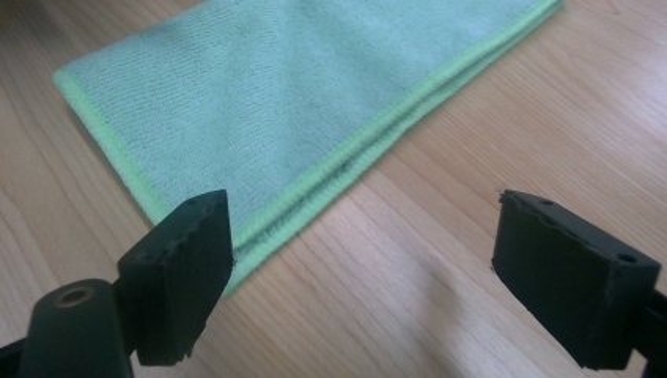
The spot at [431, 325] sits 119 mm from the camera.
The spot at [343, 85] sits 156 mm from the camera.
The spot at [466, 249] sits 131 mm from the camera.
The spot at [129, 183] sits 133 mm from the camera.
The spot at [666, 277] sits 127 mm from the camera.
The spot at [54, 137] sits 154 mm from the camera.
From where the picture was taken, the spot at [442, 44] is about 167 mm away.
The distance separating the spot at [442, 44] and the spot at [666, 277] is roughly 131 mm.
